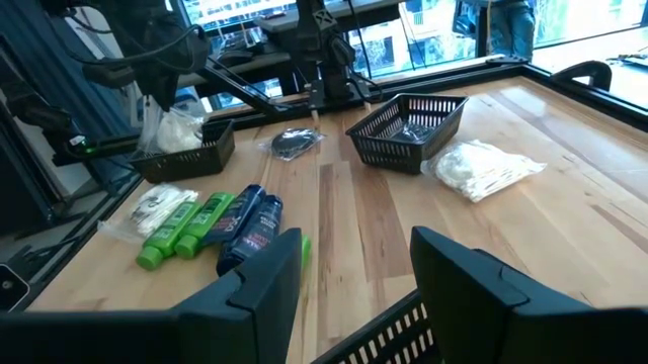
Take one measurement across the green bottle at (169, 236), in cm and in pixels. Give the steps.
True size: about 9.2 cm
Endpoints: (141, 266), (198, 206)
Size in pixels = sqrt((198 - 141)^2 + (266 - 206)^2) = 83 px
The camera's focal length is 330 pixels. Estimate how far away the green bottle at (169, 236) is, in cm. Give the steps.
Depth = focal length * true size / size in pixels = 330 * 9.2 / 83 = 36.6 cm
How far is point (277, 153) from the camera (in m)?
0.543
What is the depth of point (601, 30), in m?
3.032
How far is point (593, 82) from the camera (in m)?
0.524
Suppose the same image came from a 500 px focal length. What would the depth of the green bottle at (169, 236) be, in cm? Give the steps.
Depth = focal length * true size / size in pixels = 500 * 9.2 / 83 = 55.4 cm
